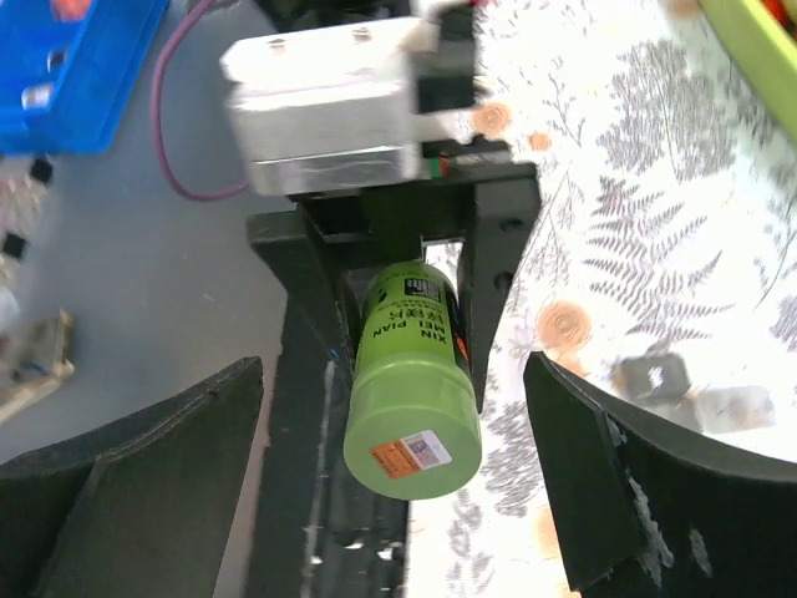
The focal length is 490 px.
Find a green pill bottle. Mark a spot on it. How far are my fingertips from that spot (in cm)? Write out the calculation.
Where the fingertips would meet: at (394, 367), depth ≈ 14.9 cm
Green pill bottle: at (414, 436), depth ≈ 16.8 cm
Forward = object depth − fingertip depth = 16.8 − 14.9 = 1.9 cm
Right of the fingertips ≈ 0.7 cm
Down from the fingertips ≈ 2.6 cm
Straight-line distance = √(forward² + right² + down²) = √(1.9² + 0.7² + 2.6²) = 3.3 cm
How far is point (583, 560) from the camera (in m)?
0.10
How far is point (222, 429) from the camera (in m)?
0.12
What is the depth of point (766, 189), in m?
0.37
